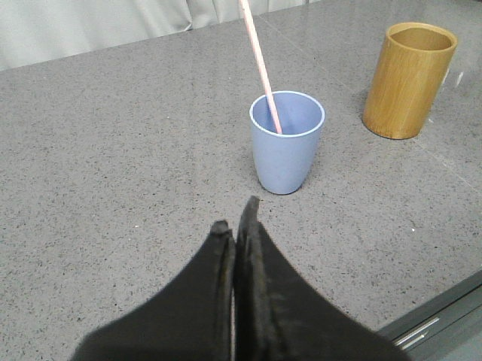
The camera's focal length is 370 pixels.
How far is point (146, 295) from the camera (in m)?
0.36
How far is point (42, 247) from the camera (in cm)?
39.7
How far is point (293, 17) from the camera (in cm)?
79.3
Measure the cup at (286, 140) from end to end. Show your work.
Actual size ≈ 11.8 cm
Edge pixels: (286, 91), (286, 193)
Size in the image = 193 - 91 = 102 px
